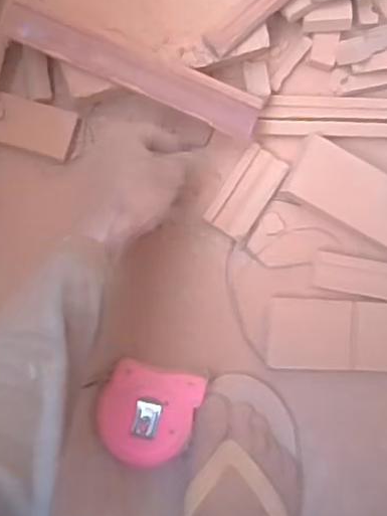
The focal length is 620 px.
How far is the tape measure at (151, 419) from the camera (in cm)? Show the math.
Opposite edges: (158, 368), (133, 467)
Physical span ~ 9.2 cm
Apparent span = sqrt((158 - 133)**2 + (467 - 368)**2) = 102 px
Distance from the camera = focal length * physical span / apparent span = 620 * 9.2 / 102 = 55.9 cm
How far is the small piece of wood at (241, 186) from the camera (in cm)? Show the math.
Opposite edges: (272, 153), (221, 230)
Physical span ~ 8.8 cm
Apparent span = sqrt((272 - 221)**2 + (230 - 153)**2) = 92 px
Distance from the camera = focal length * physical span / apparent span = 620 * 8.8 / 92 = 59.3 cm
